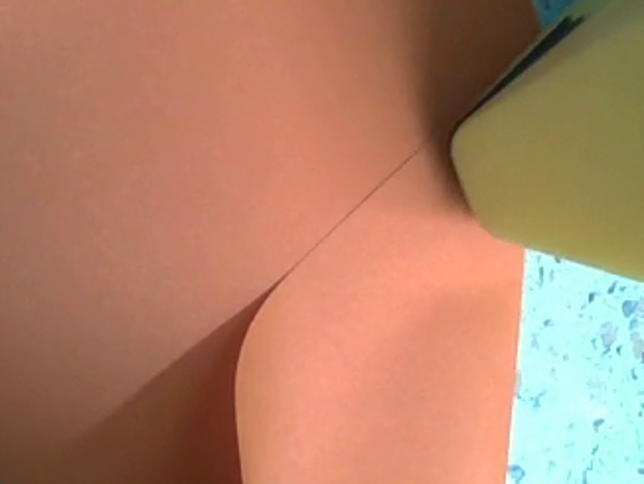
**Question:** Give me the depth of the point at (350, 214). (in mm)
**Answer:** 100

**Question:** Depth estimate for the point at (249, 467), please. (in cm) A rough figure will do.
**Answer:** 9

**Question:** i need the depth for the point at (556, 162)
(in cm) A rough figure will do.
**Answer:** 9

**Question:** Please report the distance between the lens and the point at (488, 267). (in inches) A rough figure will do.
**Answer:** 4

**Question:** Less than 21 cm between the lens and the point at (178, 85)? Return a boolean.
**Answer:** true

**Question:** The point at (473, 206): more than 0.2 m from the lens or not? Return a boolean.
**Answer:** false

